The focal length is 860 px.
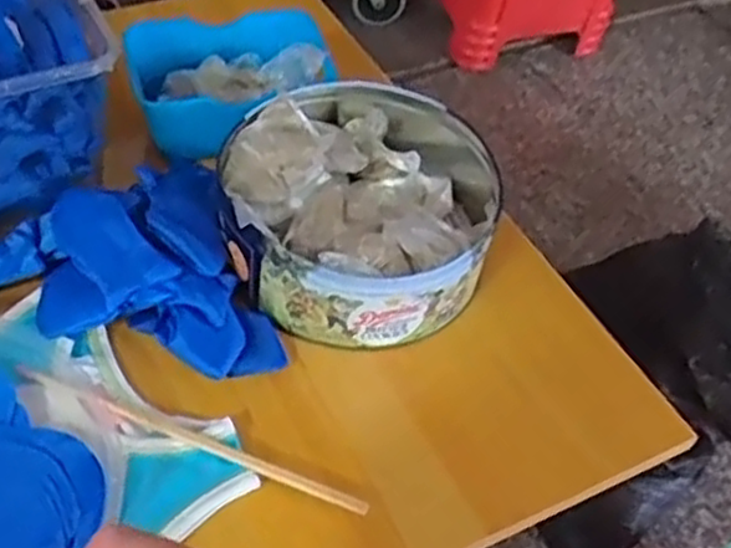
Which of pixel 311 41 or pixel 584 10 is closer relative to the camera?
pixel 311 41

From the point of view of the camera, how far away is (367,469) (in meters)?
0.51

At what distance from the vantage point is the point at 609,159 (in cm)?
140.5

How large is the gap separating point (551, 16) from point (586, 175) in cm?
32.2

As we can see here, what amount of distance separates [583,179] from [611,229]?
9.3 centimetres

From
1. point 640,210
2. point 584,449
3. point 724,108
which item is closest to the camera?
point 584,449

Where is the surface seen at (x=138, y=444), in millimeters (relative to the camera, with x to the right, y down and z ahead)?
(-132, 99, 495)

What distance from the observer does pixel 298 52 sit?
65.9 centimetres

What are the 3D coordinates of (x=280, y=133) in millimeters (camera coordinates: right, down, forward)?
(-59, -96, 595)

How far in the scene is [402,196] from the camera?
0.62 m

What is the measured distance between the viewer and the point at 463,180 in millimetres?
644

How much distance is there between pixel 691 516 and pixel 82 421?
0.79 metres

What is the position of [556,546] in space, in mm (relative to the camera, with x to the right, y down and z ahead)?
(215, 308, 979)

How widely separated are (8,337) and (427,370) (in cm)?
26.3

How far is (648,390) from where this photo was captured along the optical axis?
56.9 centimetres

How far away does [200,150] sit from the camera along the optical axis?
63.7cm

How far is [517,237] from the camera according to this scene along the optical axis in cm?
62.9

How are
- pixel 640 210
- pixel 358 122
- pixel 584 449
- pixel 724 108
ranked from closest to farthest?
pixel 584 449 → pixel 358 122 → pixel 640 210 → pixel 724 108

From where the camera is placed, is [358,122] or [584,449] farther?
[358,122]

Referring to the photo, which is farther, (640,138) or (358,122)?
(640,138)

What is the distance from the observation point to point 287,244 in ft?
1.77

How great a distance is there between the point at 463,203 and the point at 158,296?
247 mm

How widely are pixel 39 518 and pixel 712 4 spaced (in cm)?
151.8
